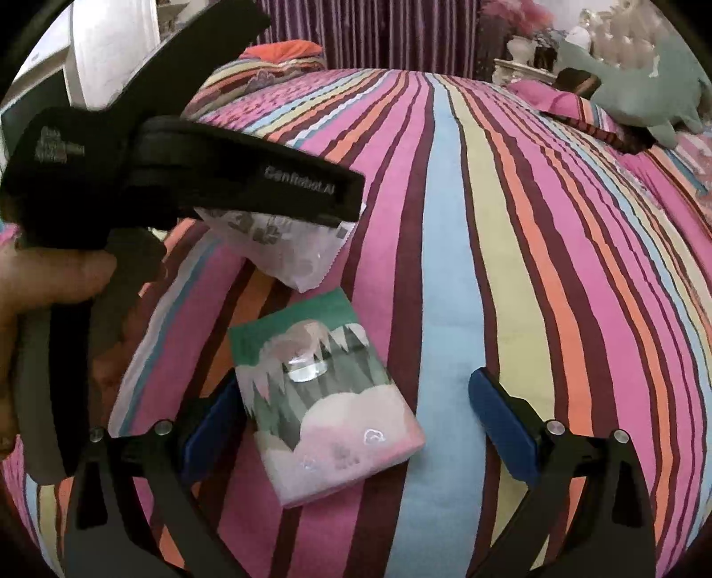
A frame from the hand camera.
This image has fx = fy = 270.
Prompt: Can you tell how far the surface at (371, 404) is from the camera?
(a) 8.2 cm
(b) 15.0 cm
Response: (a) 8.2 cm

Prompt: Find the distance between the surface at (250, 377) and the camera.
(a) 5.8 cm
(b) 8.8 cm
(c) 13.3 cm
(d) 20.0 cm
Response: (b) 8.8 cm

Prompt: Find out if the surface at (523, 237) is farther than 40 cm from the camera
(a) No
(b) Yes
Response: (a) No

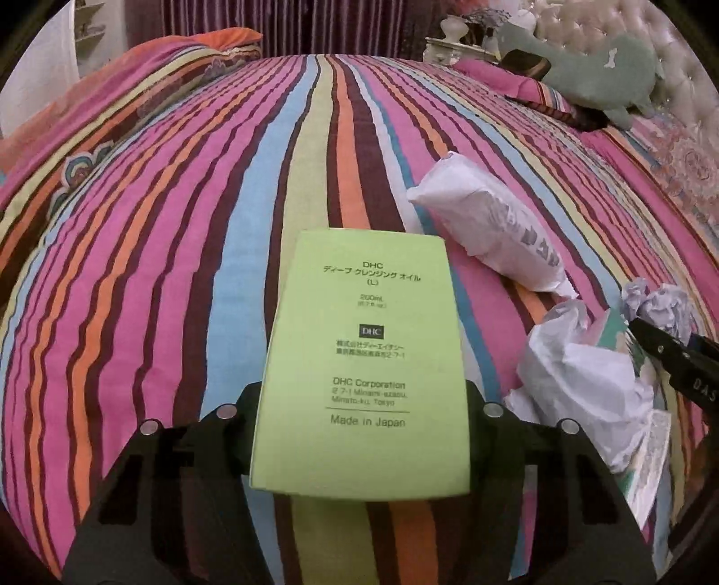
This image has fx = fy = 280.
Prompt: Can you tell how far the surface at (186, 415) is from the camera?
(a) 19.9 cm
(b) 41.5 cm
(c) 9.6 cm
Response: (c) 9.6 cm

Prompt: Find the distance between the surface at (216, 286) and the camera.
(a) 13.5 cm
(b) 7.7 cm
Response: (a) 13.5 cm

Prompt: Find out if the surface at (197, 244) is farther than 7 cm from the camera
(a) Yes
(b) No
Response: (a) Yes

